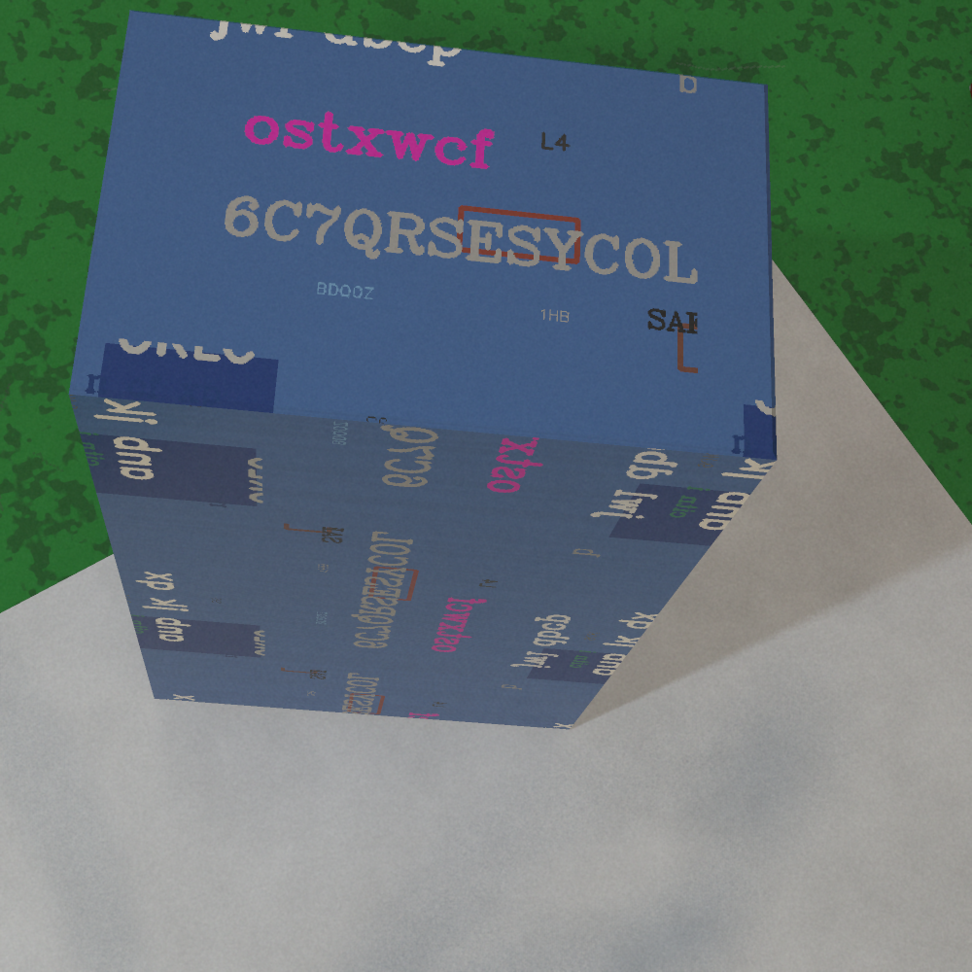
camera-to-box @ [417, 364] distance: 21.1 centimetres.
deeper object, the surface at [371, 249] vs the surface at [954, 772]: The surface at [954, 772].
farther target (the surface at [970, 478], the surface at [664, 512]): The surface at [970, 478].
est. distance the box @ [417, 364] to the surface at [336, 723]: 16.3 centimetres.
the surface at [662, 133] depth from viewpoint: 22.9 centimetres.
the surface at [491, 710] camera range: 34.8 centimetres.
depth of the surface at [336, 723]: 35.6 centimetres.
